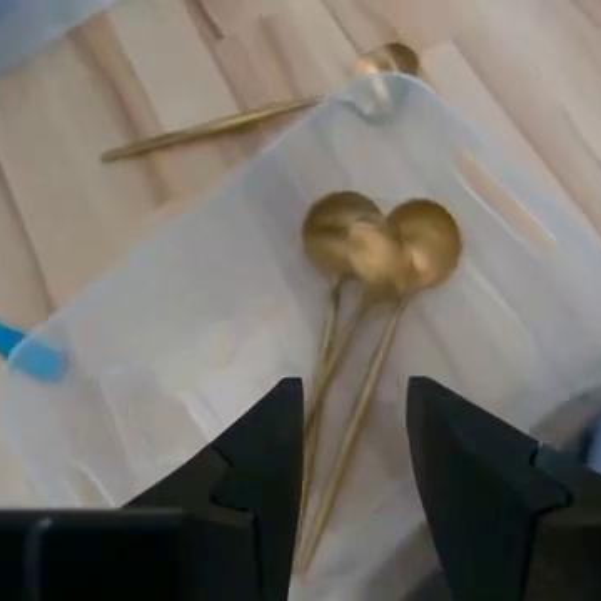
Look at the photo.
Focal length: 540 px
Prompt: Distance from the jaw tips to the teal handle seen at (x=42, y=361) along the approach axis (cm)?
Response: 15.0 centimeters or so.

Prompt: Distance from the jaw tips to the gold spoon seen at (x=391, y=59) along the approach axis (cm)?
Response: 20.9 centimeters or so.

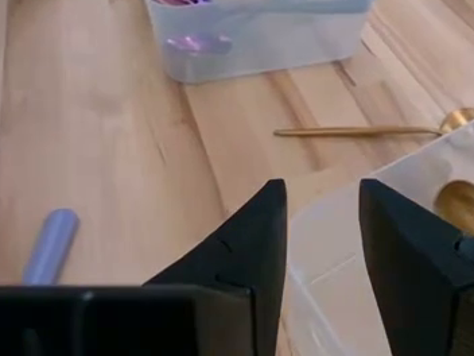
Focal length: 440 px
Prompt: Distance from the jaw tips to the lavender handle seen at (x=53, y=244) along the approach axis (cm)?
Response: 11.8 centimeters or so.

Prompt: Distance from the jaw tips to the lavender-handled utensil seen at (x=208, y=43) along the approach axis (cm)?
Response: 25.2 centimeters or so.

